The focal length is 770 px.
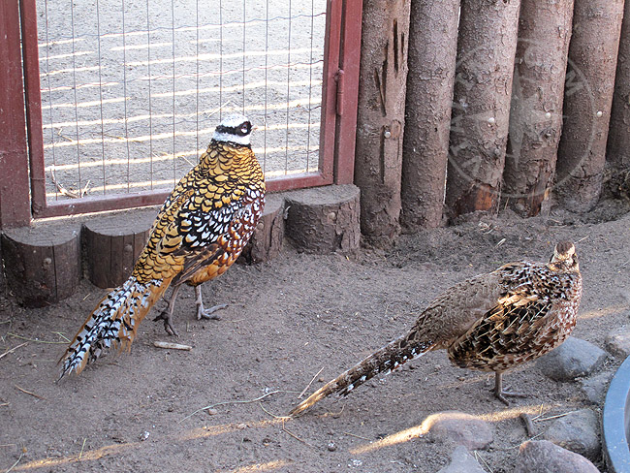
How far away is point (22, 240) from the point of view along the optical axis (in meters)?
4.52

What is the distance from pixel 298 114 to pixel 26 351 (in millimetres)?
3796

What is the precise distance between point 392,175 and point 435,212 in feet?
1.63

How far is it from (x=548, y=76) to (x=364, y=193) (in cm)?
160

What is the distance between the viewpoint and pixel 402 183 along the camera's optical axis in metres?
5.75

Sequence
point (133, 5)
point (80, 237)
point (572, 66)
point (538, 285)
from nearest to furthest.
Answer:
point (538, 285) → point (80, 237) → point (572, 66) → point (133, 5)

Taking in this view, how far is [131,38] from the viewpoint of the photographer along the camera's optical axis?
8.59 meters

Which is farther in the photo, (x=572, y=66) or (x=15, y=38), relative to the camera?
(x=572, y=66)

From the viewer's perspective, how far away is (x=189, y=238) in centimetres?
433

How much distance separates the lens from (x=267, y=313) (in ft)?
15.8

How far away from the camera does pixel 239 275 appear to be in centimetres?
523

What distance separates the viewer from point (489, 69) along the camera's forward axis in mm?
5480

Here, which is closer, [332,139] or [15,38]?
[15,38]

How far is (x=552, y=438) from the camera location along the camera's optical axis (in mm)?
3535

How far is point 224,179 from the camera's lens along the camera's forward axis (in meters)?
4.50

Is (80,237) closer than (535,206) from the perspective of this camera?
Yes

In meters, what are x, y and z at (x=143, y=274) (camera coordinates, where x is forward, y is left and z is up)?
(4.27, 0.95, -0.21)

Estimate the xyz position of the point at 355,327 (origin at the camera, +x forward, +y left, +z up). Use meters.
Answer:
(4.72, -0.25, -0.55)

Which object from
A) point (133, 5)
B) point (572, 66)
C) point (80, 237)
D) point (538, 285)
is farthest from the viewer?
point (133, 5)

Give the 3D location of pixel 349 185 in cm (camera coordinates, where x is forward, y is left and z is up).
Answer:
(556, -25, 37)

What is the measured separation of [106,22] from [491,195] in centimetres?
518

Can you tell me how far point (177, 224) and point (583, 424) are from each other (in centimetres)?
235

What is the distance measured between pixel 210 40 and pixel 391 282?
4515mm
